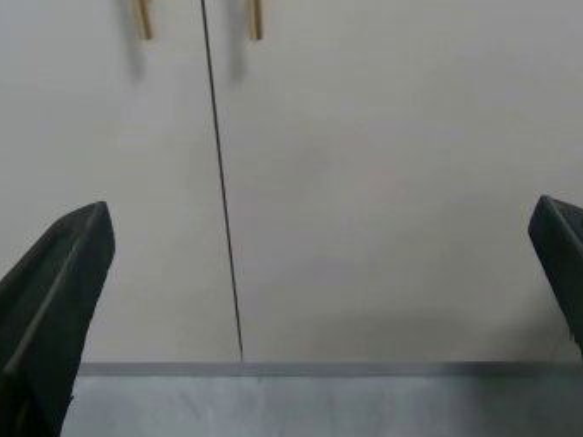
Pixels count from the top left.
[request] What's the spatial distance between the cabinet doors at <425, 100> and the spot at pixel <417, 141>? Use a full sentence.
[reply] The Euclidean distance from the cabinet doors at <425, 100> to the spot at pixel <417, 141> measures 0.042 m.
[request] How far from the camera would you say the cabinet doors at <425, 100> is? Use a full sentence.
[reply] From where the picture was taken, the cabinet doors at <425, 100> is about 0.480 m away.
[request] I want the one farther from the camera, the spot at pixel <544, 152> or the spot at pixel <387, 2>. Use a full sentence.
[reply] Looking at the spot at pixel <544, 152> and the spot at pixel <387, 2>, the one further back is the spot at pixel <544, 152>.
[request] What's the z-distance of the spot at pixel <417, 141> from the camera? Use a full sentence.
[reply] In this image, the depth of the spot at pixel <417, 141> is roughly 0.508 m.
[request] Can you tell me whether the spot at pixel <147, 31> or the spot at pixel <59, 198> is closer to the camera? Use a full sentence.
[reply] Of the spot at pixel <147, 31> and the spot at pixel <59, 198>, the one in front from the camera's view is the spot at pixel <147, 31>.
[request] Distance of the spot at pixel <205, 250> from the lens? Use a full sentence.
[reply] The distance from the camera to the spot at pixel <205, 250> is 0.590 m.
[request] Please determine how far apart the spot at pixel <387, 2> and the spot at pixel <147, 31> are. Use a full sentence.
[reply] The vector from the spot at pixel <387, 2> to the spot at pixel <147, 31> has a length of 0.178 m.
